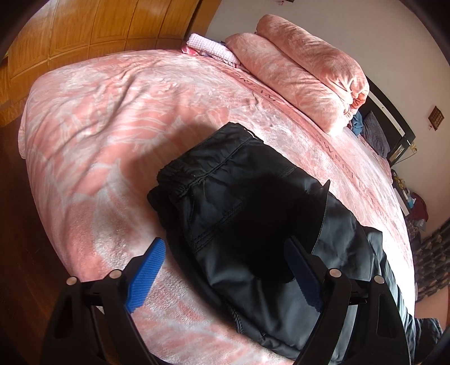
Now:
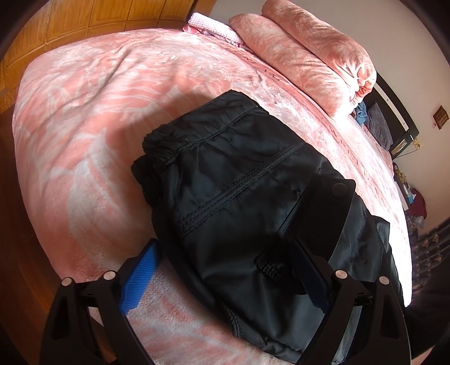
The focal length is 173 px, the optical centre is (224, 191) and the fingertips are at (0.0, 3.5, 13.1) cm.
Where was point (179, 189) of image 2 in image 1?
[191, 216]
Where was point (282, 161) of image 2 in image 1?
[274, 186]
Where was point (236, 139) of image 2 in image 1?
[234, 170]
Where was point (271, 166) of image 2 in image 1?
[264, 191]
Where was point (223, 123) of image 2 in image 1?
[223, 157]
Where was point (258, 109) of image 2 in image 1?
[253, 140]
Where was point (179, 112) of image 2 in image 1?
[184, 143]
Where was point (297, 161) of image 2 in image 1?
[287, 185]
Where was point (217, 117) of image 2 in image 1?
[218, 151]
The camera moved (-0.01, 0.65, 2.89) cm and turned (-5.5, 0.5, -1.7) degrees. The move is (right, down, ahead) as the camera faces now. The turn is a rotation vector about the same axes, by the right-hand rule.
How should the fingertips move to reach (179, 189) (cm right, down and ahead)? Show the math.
Same point in image 1: (191, 216)
Lens distortion: small
Corrected for the turn = (191, 216) rotated by (5.5, -0.5, 1.7) degrees = (189, 198)
Shift in x = 189 - 179 = 10 px
Pixels from centre = 189 - 224 = -35 px
Depth = (focal length * move right - pixels from centre * move ahead) / shift = (173 * (-0.01) - (-35) * 2.89) / 10 = (-1.73 - (-101.15)) / 10 = 99.42 / 10 = 9.9 cm
Right of the camera = (x - centre x) * depth / focal length = (179 - 224) * 9.9 / 173 = -2.6 cm
Down from the camera = (y - centre y) * depth / focal length = (189 - 191) * 9.9 / 173 = -0.1 cm
Offset = (right, down, depth) - fingertips = (-2.6, -0.1, 9.9) - (0.0, 3.5, 13.1) = (-2.6, -3.6, -3.2) cm
Between the fingers? no
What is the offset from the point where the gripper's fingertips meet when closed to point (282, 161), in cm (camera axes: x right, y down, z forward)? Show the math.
Same point in image 1: (274, 186)
Lens distortion: too large to triangulate
Depth ~ 14.7 cm
Right of the camera ~ 5.2 cm
Down from the camera ~ -2.7 cm
Offset = (right, down, depth) - fingertips = (5.2, -2.7, 14.7) - (0.0, 3.5, 13.1) = (5.2, -6.2, 1.6) cm
Between the fingers? no
